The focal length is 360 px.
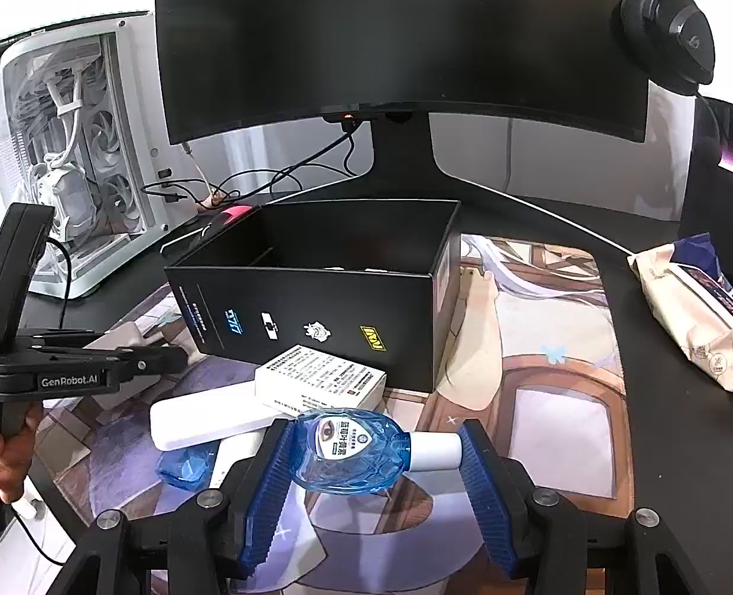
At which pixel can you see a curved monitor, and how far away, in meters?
(396, 29), 0.288 meters

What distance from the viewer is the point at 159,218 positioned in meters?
0.511

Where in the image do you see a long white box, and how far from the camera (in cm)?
(207, 418), 16.1 cm

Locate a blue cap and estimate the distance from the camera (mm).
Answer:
(186, 468), 149 mm

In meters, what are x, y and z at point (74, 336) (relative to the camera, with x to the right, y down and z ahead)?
(-0.211, 0.020, 0.198)

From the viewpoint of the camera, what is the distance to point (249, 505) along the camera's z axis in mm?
70

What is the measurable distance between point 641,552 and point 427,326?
13.4cm

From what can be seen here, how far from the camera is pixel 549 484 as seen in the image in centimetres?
13.3

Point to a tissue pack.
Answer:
[715, 318]

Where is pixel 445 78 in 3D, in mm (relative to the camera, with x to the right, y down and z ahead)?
(73, -215, 301)

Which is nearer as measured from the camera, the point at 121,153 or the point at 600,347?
the point at 600,347

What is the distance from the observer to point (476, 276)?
29.6cm

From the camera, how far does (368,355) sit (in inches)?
7.58

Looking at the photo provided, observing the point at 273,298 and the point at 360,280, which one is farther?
the point at 273,298

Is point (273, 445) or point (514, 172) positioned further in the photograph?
point (514, 172)

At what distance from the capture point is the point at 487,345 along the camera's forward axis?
0.726 ft

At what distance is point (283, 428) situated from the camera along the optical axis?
4.13 inches

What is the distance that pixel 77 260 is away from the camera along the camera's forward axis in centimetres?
44.0

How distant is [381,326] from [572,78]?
0.966 ft

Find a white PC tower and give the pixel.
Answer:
(71, 147)

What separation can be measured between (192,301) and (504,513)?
0.217 meters

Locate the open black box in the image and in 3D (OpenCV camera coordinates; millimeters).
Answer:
(325,306), at (-21, 5, 184)

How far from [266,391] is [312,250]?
0.162 meters
